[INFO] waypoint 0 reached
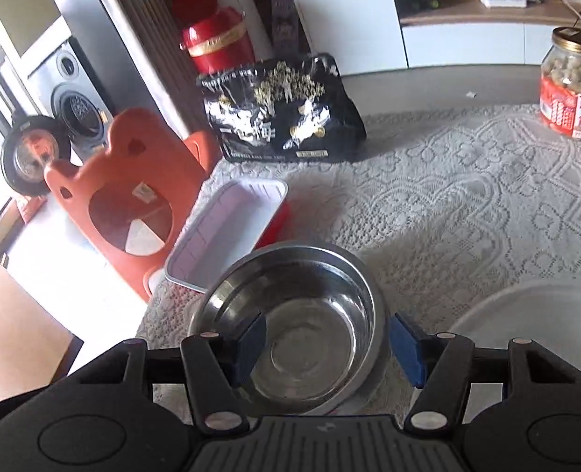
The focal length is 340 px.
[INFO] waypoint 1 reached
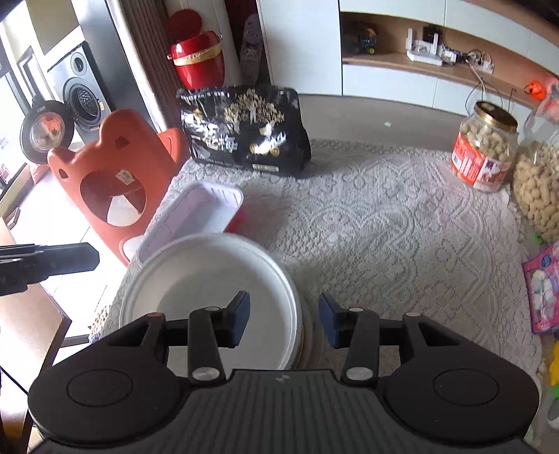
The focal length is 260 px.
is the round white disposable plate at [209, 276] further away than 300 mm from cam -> nope
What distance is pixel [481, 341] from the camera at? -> about 240 mm
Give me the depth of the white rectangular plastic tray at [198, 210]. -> about 425 mm
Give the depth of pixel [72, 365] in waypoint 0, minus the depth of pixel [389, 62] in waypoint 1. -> -903 mm
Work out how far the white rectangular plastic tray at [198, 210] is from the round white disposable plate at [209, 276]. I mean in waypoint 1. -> about 258 mm
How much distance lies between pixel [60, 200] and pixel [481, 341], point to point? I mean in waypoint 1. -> about 2131 mm
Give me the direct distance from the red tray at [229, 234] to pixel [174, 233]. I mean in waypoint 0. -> about 300 mm
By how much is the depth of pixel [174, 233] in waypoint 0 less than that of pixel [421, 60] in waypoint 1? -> 468 mm
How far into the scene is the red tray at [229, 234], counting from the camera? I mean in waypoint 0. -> about 464 mm
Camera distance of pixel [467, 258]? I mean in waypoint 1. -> about 309 mm
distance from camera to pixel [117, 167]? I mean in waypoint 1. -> about 504 mm
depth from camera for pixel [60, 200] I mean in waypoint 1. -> about 1309 mm
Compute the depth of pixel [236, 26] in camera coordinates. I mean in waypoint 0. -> about 1219 mm
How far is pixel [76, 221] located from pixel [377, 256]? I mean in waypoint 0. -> about 658 mm
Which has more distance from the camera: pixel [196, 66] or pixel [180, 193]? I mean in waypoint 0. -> pixel [196, 66]
